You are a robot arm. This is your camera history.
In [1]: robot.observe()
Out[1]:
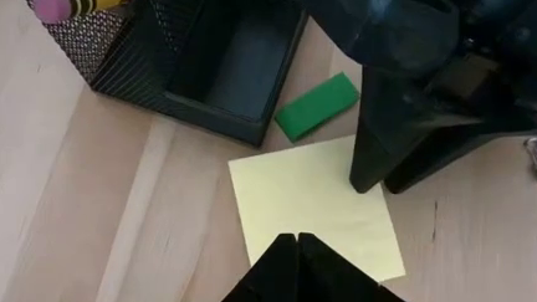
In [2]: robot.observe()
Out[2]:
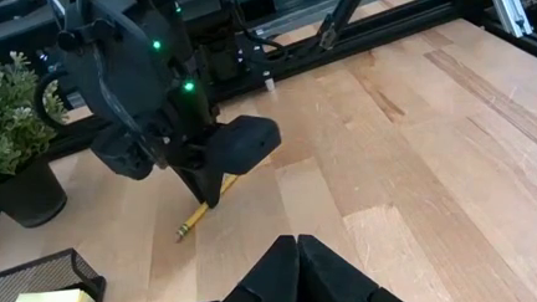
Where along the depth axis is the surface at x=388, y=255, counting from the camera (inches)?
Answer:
12.6
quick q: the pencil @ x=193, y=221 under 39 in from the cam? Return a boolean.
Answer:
True
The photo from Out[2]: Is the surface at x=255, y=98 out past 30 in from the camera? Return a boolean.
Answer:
False
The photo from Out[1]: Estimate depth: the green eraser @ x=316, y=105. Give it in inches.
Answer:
9.4
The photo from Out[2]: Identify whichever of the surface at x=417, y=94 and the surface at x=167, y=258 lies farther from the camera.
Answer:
surface at x=417, y=94
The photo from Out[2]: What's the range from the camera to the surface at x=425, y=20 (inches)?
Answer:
24.0
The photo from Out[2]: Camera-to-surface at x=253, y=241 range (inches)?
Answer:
14.6
